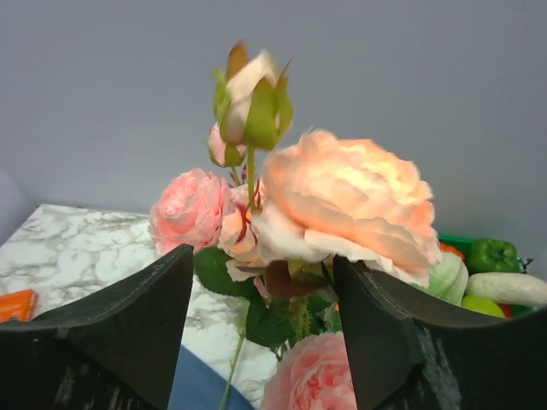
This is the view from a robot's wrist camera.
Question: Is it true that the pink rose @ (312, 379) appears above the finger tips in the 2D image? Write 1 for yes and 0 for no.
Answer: 0

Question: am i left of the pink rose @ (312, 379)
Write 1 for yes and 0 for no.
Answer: 1

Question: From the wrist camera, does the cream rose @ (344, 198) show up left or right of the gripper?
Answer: Right

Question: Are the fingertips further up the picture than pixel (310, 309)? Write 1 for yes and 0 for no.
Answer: 1

